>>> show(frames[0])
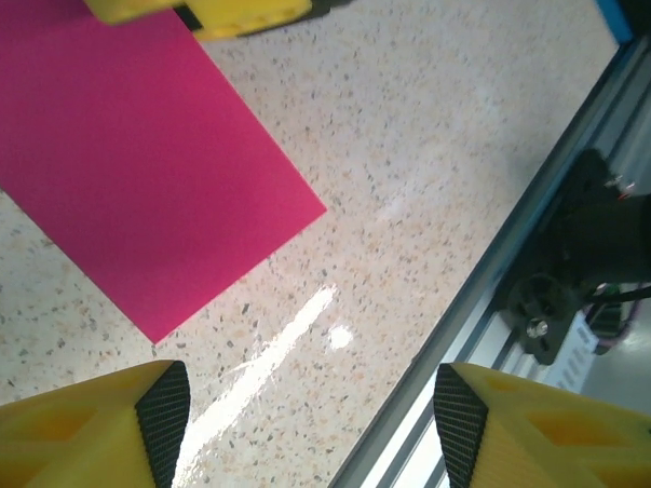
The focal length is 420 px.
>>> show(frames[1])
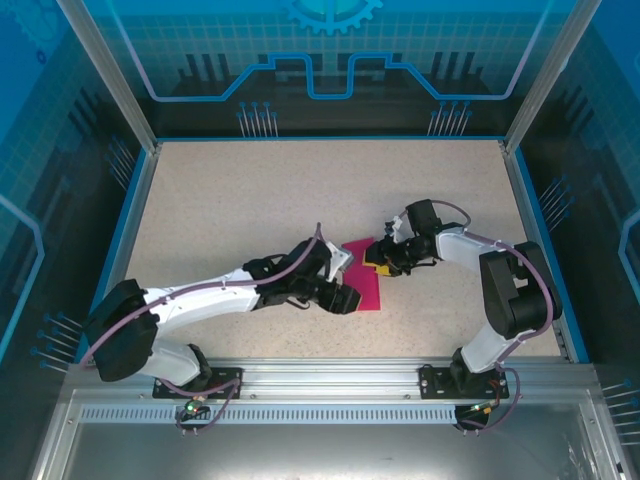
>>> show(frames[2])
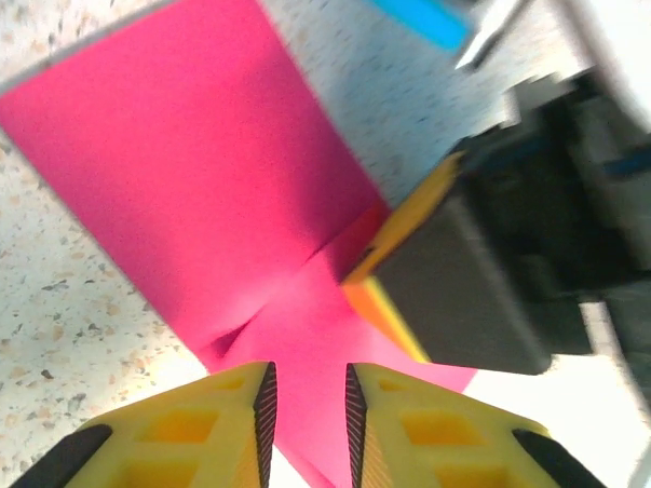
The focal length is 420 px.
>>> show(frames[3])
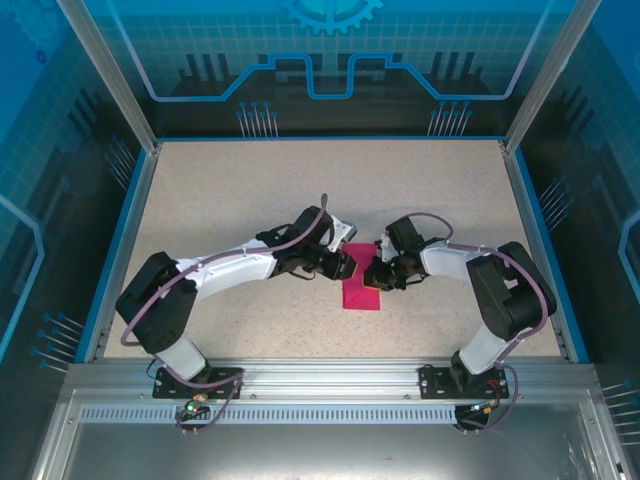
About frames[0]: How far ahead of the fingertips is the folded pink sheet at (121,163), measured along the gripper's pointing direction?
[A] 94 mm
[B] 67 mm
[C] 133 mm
B
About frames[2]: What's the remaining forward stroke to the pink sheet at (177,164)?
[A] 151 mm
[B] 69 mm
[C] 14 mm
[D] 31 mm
B
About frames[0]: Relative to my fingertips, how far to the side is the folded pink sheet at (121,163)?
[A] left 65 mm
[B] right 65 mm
A
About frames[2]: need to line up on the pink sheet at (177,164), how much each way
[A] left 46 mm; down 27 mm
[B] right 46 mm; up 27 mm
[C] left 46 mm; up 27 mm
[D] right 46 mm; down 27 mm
C
